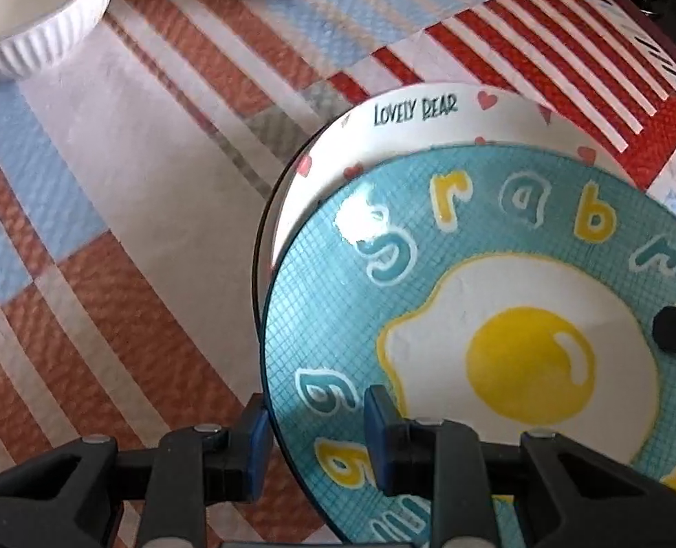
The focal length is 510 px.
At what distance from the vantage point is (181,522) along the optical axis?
0.215 feet

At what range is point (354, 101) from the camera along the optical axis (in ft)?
0.871

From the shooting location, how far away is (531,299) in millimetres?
203

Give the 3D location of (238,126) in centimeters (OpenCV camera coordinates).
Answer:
(-4.9, -7.4, 24.8)

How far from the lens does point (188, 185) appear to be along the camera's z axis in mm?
232

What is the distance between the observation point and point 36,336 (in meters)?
0.196

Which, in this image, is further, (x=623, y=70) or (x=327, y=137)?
(x=623, y=70)

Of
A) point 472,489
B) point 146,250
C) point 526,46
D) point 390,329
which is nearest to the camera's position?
point 472,489

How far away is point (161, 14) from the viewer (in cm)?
26.7

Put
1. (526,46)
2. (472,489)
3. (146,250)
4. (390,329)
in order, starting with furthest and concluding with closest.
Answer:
(526,46), (146,250), (390,329), (472,489)

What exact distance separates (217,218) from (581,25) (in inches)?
12.52

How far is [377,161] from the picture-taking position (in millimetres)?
214

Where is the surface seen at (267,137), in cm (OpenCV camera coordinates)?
(-3.4, -6.8, 24.8)

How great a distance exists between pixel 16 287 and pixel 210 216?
9.7cm

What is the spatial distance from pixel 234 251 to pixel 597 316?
0.160 meters

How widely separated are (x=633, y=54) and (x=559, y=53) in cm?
9.0

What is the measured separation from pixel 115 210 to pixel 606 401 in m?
0.227

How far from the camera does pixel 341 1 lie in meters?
0.293

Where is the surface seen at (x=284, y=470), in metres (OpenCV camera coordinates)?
(-0.021, 0.079, 0.197)

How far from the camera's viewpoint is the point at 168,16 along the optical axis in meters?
0.267

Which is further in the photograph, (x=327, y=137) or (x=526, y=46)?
(x=526, y=46)

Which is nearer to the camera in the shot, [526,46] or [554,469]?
[554,469]

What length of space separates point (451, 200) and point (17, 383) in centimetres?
20.3
